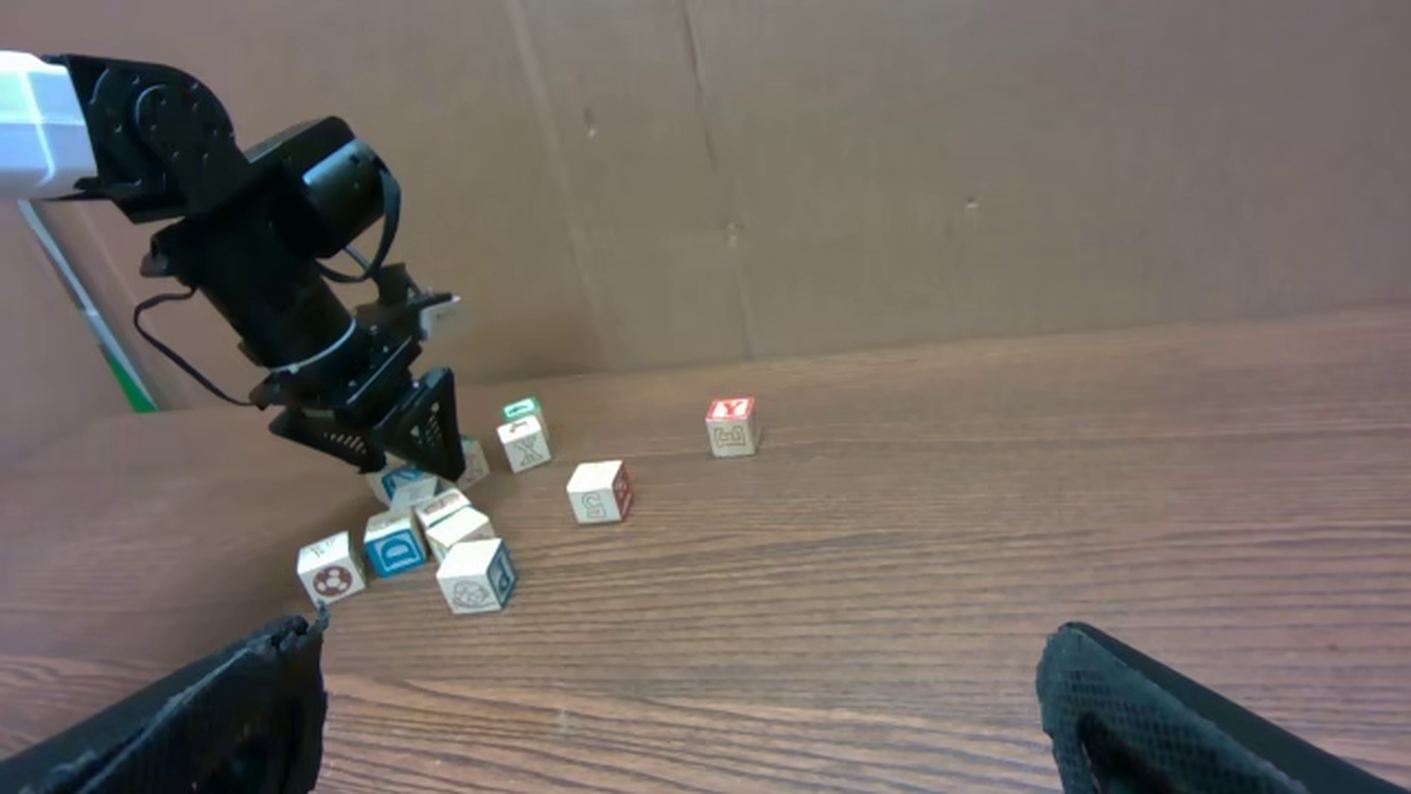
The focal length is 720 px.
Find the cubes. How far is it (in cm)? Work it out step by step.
Location: (475, 576)
Opposite edges: (440, 582), (514, 572)
Apparent size = √((514 − 440)² + (582 − 572)²) = 75 px
Physical size ≈ 4.1 cm
Distance = focal length × physical size / apparent size = 720 × 4.1 / 75 = 39.4 cm
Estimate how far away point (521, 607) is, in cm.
40.4
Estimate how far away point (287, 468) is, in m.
0.646
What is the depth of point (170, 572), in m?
0.520
